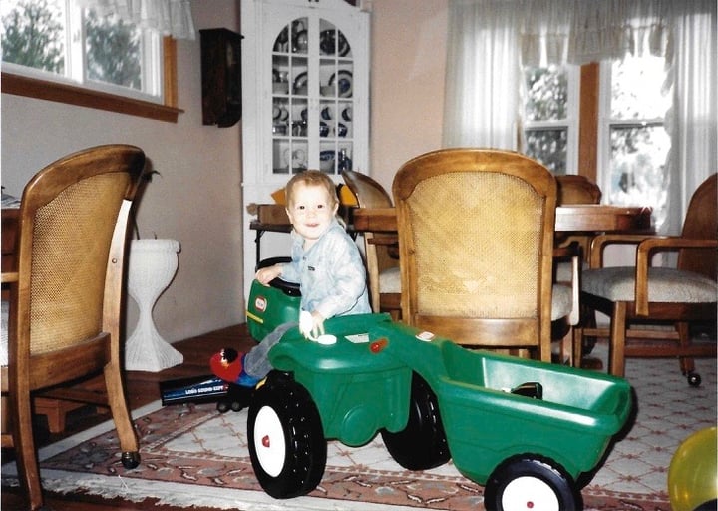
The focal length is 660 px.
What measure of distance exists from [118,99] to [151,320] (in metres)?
1.20

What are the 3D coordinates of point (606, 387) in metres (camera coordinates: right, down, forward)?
(0.56, 0.30, 1.50)

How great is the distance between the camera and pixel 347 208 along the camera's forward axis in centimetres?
360

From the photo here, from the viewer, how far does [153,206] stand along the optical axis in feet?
12.8

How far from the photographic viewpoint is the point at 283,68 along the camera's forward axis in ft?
16.3

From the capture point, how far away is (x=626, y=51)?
464 centimetres

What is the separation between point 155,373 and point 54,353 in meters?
1.73

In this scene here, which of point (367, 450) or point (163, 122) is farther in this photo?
point (163, 122)

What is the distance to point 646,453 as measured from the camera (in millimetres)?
2133

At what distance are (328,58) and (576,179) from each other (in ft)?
7.05

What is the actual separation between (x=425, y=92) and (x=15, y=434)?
4.26m

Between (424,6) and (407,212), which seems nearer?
(407,212)

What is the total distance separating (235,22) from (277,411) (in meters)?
3.94

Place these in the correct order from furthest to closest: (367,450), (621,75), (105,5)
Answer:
(621,75), (105,5), (367,450)

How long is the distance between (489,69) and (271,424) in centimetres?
388

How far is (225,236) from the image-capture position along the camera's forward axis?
4.83m

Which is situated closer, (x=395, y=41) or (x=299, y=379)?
(x=299, y=379)

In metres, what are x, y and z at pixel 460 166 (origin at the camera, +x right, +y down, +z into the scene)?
(0.28, -0.25, 1.84)

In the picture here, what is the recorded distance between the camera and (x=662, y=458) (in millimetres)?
2082

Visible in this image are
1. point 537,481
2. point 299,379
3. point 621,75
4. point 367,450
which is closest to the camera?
point 537,481

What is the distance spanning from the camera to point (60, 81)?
3.18 meters

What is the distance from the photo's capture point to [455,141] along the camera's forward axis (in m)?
5.02

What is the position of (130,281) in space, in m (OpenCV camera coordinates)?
(-1.20, 0.14, 3.45)
